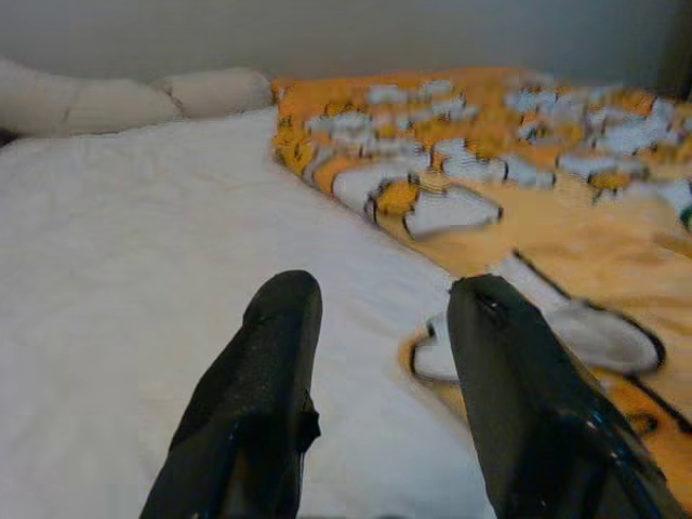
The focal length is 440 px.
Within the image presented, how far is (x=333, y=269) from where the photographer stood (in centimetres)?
51.6

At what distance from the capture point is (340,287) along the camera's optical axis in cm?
48.5

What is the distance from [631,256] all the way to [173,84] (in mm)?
1135

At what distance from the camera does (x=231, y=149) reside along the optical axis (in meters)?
0.91

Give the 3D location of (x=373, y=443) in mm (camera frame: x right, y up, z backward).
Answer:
(17, -136, -333)

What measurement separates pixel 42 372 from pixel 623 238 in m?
0.54

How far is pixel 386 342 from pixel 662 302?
22.6cm

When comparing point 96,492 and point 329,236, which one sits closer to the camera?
point 96,492

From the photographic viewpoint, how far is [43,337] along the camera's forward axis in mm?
433

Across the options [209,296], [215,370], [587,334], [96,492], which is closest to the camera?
[215,370]

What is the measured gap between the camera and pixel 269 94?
1221mm

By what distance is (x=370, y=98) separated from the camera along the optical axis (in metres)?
1.17

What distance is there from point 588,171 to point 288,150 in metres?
0.49

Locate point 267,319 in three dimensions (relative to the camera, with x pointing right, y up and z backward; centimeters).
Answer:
(-1.4, -1.0, -7.7)

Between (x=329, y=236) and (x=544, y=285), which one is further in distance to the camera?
(x=329, y=236)

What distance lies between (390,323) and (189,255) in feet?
0.93

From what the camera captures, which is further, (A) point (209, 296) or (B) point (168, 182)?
(B) point (168, 182)

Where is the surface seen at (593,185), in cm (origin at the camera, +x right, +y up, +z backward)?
(35.4, 11.3, -64.8)

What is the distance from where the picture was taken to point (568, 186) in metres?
0.64

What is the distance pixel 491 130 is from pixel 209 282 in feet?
2.21

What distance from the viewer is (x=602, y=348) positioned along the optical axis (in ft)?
1.15

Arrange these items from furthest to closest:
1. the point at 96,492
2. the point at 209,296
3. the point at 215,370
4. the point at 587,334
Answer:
the point at 209,296
the point at 587,334
the point at 96,492
the point at 215,370

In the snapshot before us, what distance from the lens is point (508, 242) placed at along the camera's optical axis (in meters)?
0.47
